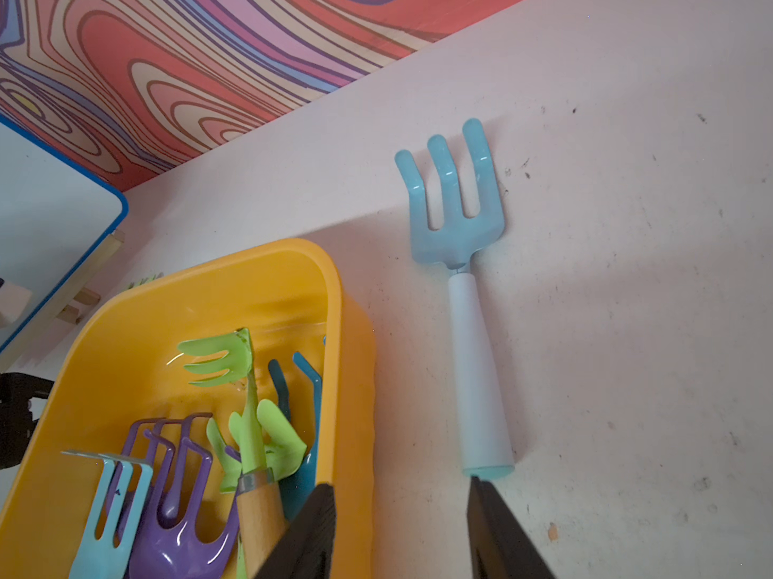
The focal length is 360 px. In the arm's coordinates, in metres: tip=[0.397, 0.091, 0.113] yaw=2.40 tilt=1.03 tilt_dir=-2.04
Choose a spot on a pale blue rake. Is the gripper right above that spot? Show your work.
Pale blue rake: at (476, 366)
Going straight down, the gripper lands at: (492, 506)
Offset right in the image ≈ 0.003 m
Offset up in the image ≈ 0.061 m
Image right, in the arm's axes = (cos(yaw), sin(yaw)) = (cos(2.40), sin(2.40)) = (-0.737, 0.675)
Image up, in the arm's axes = (-sin(yaw), cos(yaw)) = (-0.675, -0.737)
Move = offset right · image right + offset up · image up = 0.003 · (-0.737, 0.675) + 0.061 · (-0.675, -0.737) = (-0.043, -0.043) m
Goal = tip + move = (0.397, 0.091) + (-0.043, -0.043) = (0.354, 0.048) m
Length of the move = √((-0.043)² + (-0.043)²) = 0.061 m
Lined up (within 0.02 m)? 0.061 ≥ 0.02, so no
